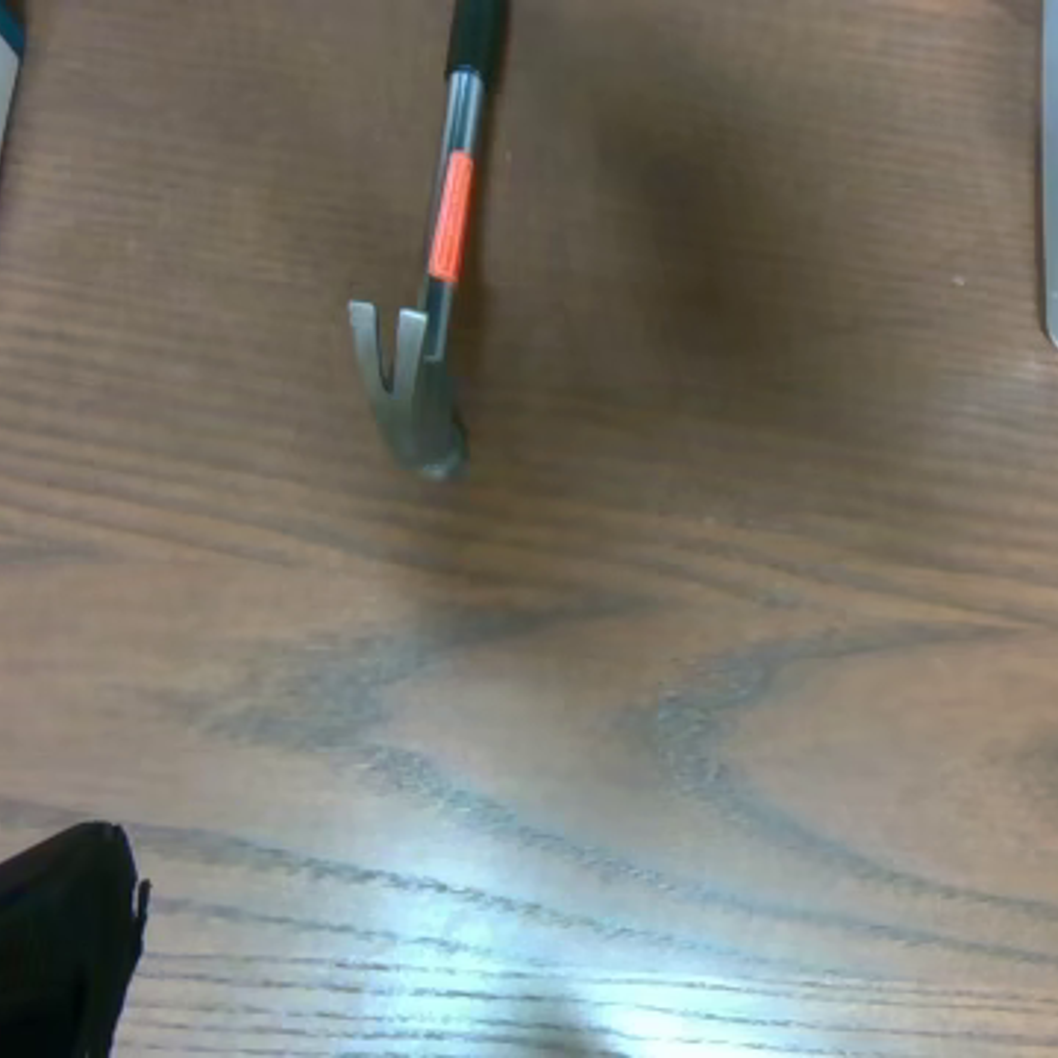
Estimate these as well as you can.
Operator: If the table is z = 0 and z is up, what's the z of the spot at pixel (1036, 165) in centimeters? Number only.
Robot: 0.0
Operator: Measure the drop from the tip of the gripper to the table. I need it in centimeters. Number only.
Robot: 15.8
